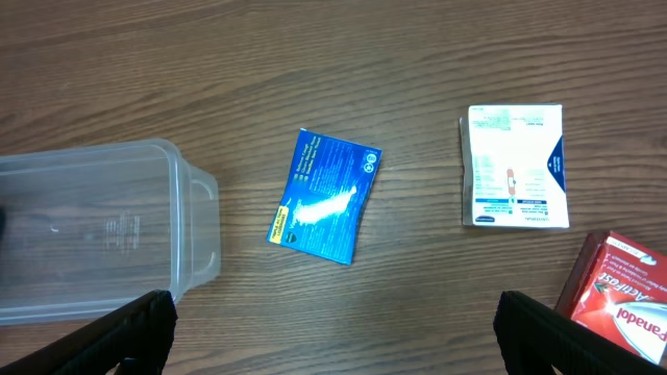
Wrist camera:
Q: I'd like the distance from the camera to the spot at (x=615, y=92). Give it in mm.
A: 331 mm.
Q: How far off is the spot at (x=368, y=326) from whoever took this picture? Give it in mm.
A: 324 mm.
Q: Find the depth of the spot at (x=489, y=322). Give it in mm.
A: 312 mm.
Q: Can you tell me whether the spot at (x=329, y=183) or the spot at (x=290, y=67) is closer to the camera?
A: The spot at (x=329, y=183).
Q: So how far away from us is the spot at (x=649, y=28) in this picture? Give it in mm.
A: 336 mm.
